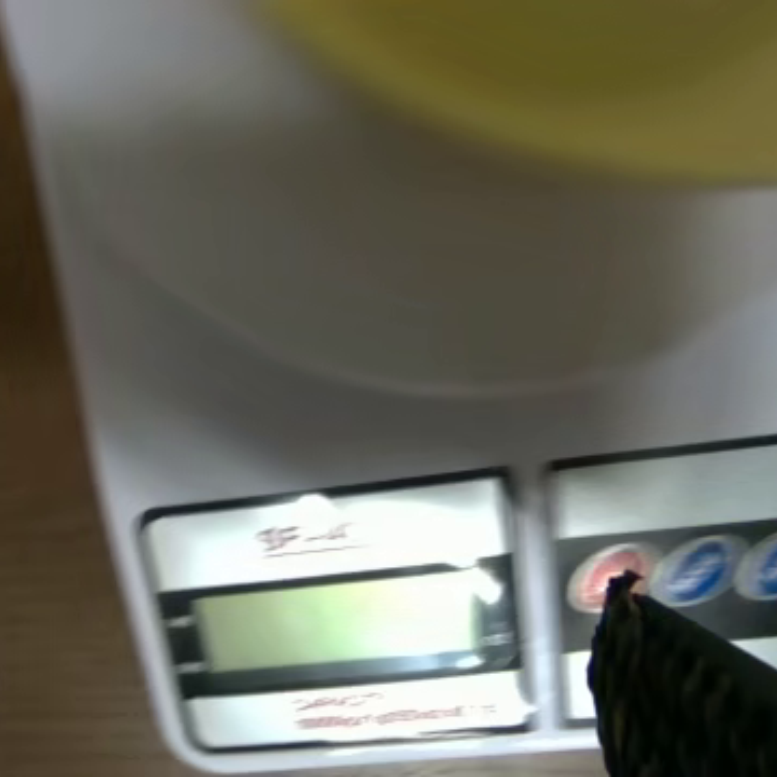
Q: Please tell me the depth of the scale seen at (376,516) as seen from the camera.
[A] 12 cm
[B] 7 cm
A: A
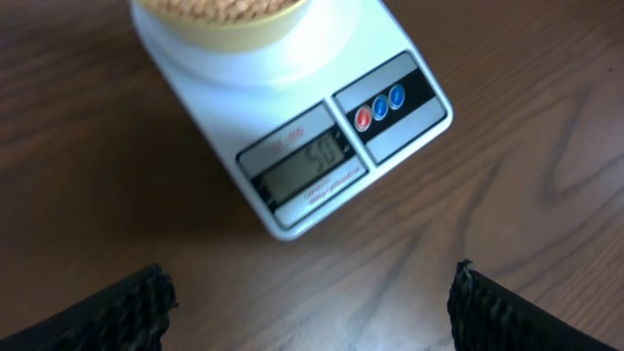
Q: Please tell me the depth of the white scale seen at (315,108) as seen from the camera.
[A] 13 cm
[B] 20 cm
[C] 5 cm
[D] 8 cm
A: B
